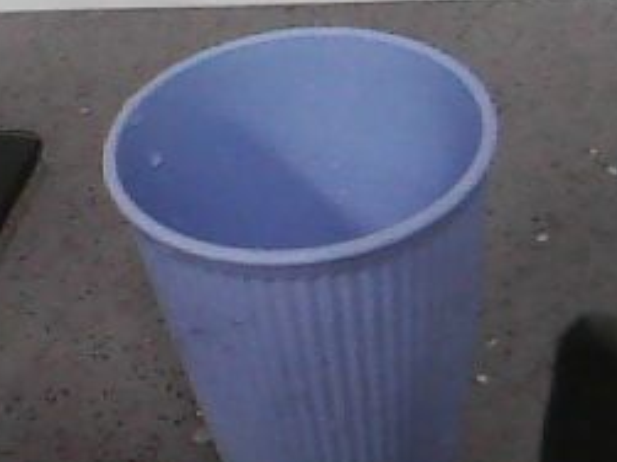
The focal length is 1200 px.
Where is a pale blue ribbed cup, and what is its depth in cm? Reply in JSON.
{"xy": [296, 173], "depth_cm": 29.8}
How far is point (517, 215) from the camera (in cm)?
38.0
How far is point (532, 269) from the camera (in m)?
0.360
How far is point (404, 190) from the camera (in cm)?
28.4
